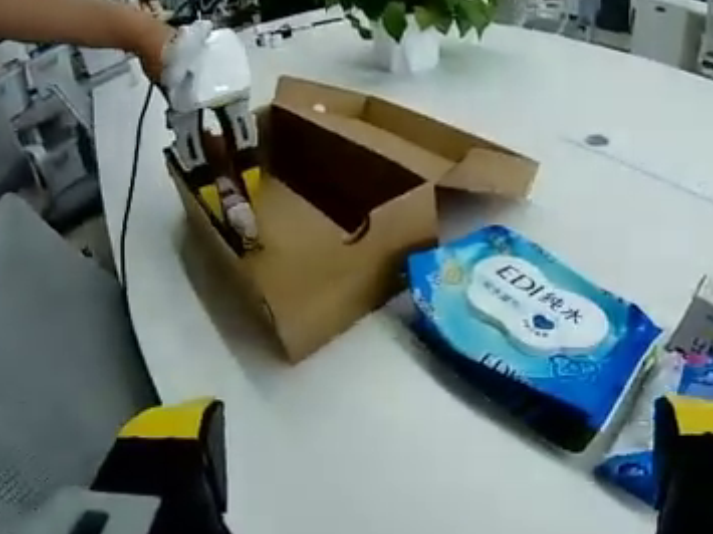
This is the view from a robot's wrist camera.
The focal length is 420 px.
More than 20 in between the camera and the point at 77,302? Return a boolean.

False

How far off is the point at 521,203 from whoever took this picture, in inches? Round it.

Approximately 17 in.

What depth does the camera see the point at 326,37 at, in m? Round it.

Approximately 1.19 m.

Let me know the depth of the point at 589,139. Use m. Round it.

Approximately 0.50 m.

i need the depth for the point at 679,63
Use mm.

Approximately 2042 mm.

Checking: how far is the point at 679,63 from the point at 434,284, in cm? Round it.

Approximately 310 cm.

